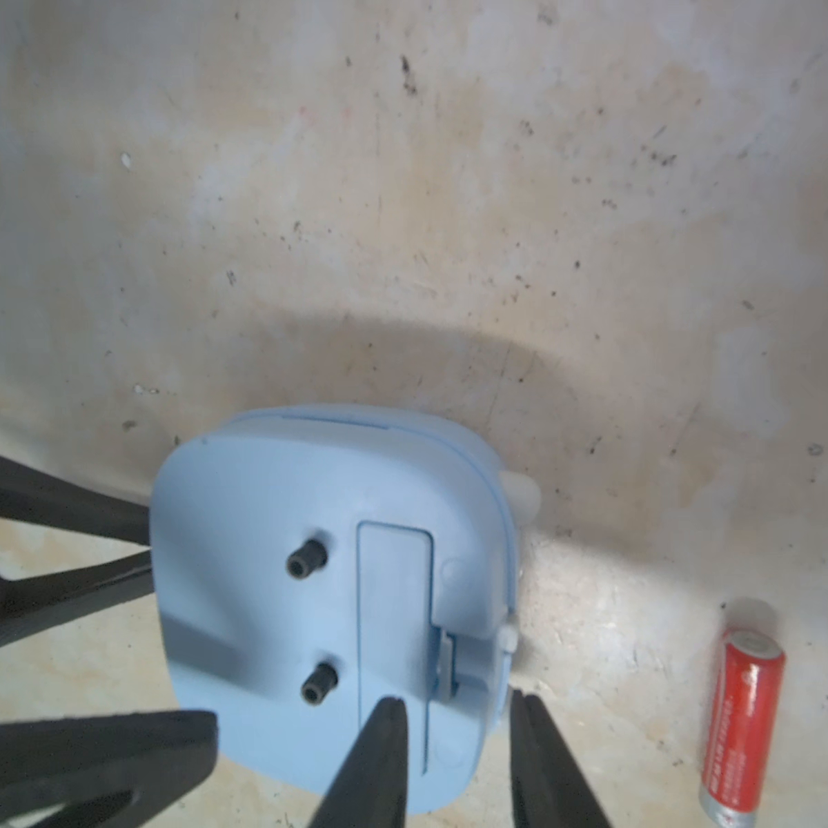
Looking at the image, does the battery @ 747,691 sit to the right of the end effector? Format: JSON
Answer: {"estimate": true}
